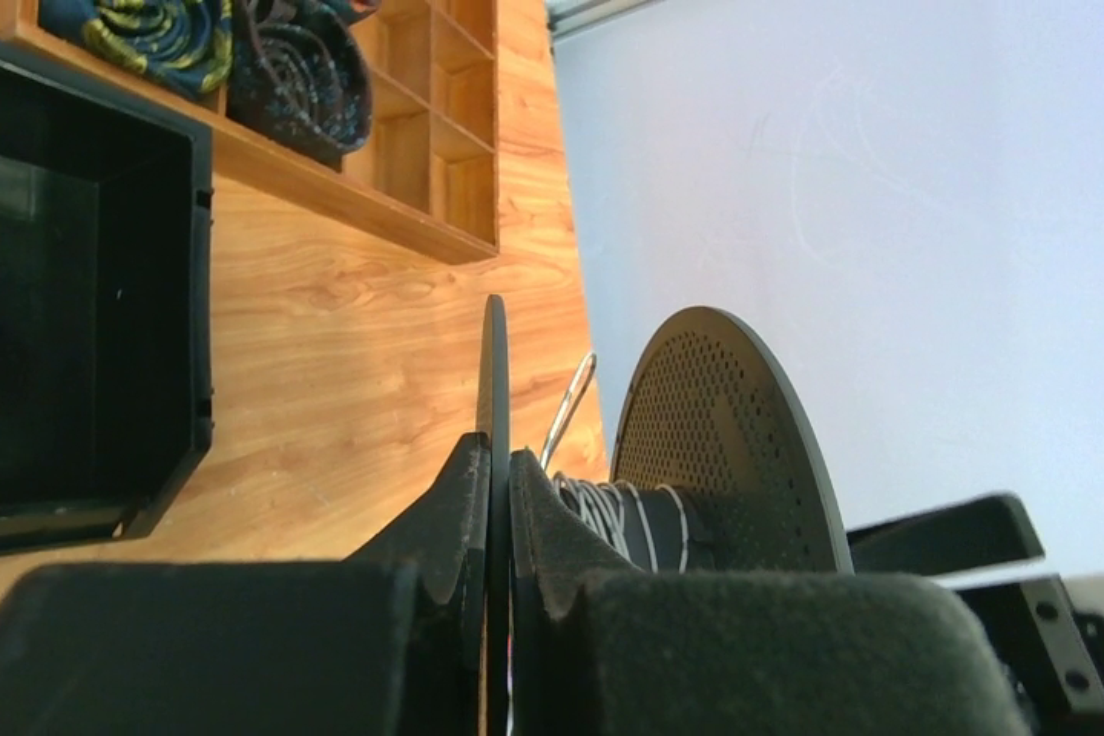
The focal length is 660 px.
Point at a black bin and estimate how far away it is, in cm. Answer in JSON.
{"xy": [29, 177], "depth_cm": 29.3}
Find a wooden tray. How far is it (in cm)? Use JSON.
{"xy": [413, 190], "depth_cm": 47.9}
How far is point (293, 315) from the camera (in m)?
0.417
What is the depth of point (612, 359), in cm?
86.3
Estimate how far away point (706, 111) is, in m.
0.765
